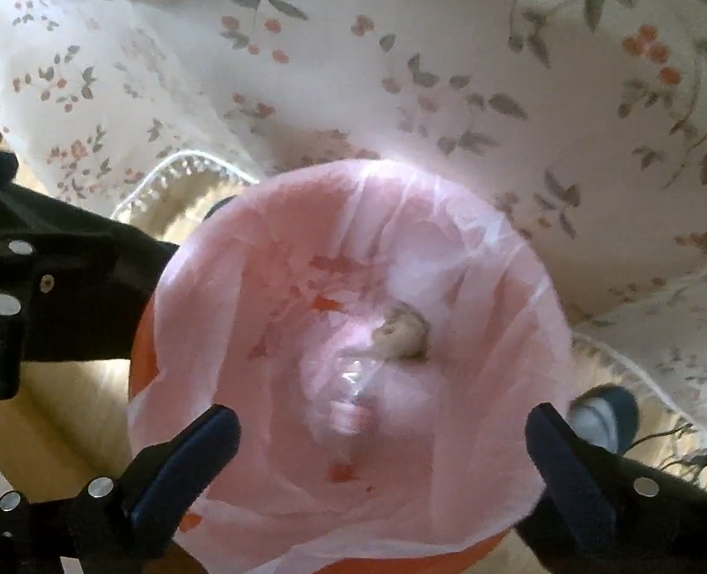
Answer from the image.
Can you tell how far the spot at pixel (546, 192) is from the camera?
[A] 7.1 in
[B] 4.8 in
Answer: A
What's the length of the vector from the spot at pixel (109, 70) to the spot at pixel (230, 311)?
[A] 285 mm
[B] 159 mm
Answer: A
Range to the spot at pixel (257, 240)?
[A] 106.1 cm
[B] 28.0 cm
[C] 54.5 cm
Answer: B
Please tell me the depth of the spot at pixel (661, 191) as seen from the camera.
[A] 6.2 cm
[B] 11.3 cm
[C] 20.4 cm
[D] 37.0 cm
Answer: B
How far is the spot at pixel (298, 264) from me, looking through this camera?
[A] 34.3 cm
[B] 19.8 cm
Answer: A
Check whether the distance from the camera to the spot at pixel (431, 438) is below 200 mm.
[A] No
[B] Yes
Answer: A
